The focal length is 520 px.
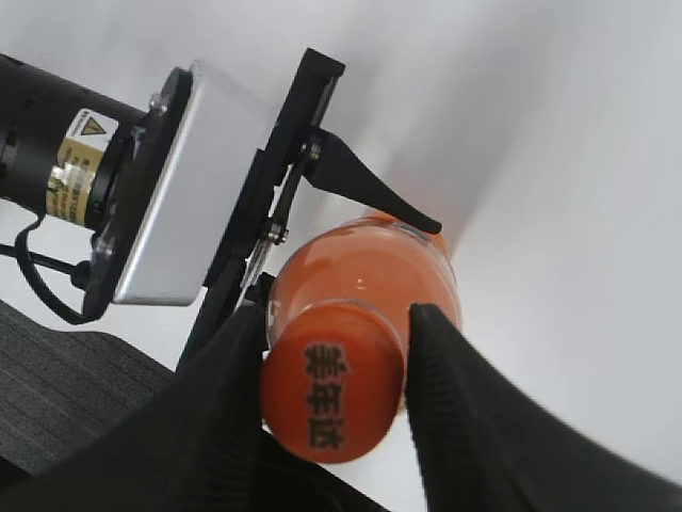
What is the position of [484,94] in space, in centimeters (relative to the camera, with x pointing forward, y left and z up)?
(31.4, -8.4, 8.5)

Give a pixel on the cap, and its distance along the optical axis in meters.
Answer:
(331, 396), 0.102 meters

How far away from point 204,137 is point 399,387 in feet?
0.28

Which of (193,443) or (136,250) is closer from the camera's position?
(193,443)

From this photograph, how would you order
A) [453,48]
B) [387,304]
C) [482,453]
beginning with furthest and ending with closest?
1. [453,48]
2. [387,304]
3. [482,453]

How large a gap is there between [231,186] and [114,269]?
0.134 feet

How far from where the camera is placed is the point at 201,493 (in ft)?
0.22

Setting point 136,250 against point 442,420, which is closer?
point 442,420

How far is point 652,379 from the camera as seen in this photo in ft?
1.04

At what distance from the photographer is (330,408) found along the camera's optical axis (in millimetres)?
102

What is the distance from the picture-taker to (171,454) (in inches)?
2.62

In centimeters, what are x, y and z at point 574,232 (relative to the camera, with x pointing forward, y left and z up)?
(31.5, -13.9, 0.3)

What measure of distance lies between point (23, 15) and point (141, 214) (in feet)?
0.99

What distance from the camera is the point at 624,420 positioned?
324mm

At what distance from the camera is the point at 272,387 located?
10.4cm

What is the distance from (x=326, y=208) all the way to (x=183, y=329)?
0.435 feet

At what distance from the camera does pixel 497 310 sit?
12.94 inches

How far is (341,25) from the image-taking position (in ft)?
1.06
